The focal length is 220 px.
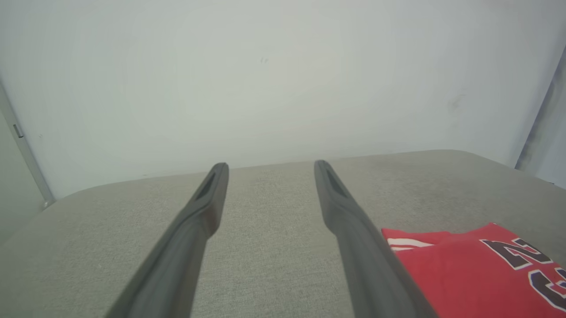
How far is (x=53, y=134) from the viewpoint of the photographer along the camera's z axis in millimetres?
555

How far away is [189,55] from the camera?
1.824 feet

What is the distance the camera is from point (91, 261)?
0.871 ft

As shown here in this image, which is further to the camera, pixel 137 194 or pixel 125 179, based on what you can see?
pixel 125 179

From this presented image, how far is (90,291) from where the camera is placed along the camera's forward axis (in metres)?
0.228

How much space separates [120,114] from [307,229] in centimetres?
58.0

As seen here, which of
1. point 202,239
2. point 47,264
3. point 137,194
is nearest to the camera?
point 202,239

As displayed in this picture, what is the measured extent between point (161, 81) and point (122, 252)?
1.449ft

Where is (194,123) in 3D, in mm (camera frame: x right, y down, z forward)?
(-252, -80, 623)

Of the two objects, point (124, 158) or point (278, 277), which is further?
point (124, 158)

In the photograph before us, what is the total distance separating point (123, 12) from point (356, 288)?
68.9 centimetres

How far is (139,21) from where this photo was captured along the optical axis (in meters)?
0.504

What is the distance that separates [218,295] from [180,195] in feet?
0.761

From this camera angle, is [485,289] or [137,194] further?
[137,194]

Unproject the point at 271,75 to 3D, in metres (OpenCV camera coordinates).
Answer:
(-0.030, -0.216, 0.620)

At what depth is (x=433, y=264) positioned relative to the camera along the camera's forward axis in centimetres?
22.5

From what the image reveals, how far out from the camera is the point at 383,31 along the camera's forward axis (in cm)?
64.4

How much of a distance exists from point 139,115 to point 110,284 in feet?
1.549

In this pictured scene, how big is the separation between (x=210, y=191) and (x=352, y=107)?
0.696 meters

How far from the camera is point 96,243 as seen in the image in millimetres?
294

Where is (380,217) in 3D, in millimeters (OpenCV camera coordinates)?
(157, 106, 342)

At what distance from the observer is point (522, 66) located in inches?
32.40

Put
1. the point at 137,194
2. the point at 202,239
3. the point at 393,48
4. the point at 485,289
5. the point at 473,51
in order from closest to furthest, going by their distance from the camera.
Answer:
the point at 202,239, the point at 485,289, the point at 137,194, the point at 393,48, the point at 473,51
